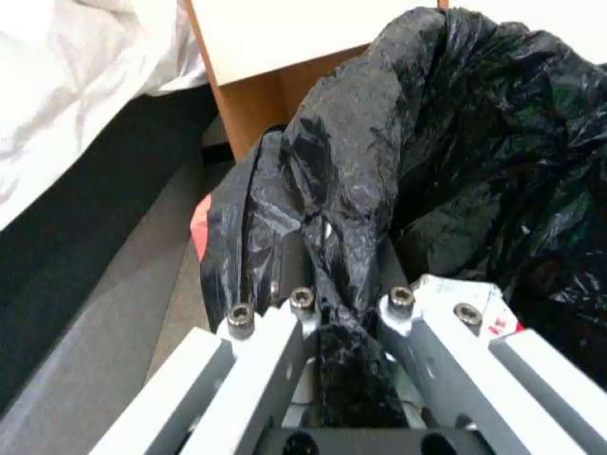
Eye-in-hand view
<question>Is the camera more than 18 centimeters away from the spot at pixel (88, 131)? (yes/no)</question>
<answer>Yes.</answer>
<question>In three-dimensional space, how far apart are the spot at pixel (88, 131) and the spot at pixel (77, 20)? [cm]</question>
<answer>9 centimeters.</answer>
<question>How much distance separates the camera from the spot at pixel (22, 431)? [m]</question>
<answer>0.33 meters.</answer>
